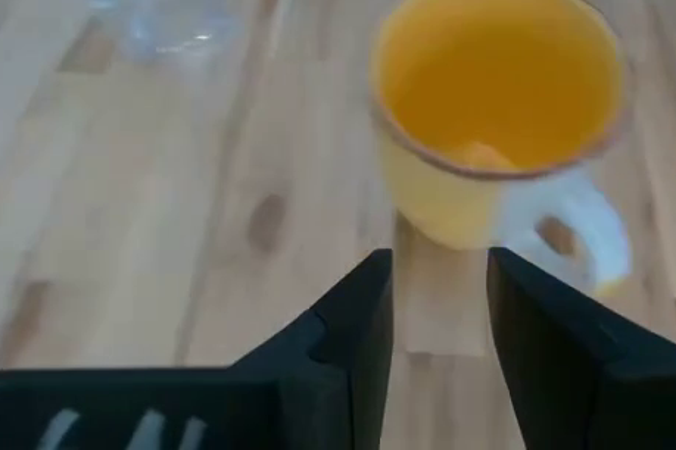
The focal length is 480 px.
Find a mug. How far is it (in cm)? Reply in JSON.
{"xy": [498, 66], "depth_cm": 20.2}
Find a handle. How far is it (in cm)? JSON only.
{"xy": [566, 199], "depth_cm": 15.0}
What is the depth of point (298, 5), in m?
0.310
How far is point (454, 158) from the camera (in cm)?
24.4
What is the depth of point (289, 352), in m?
0.061
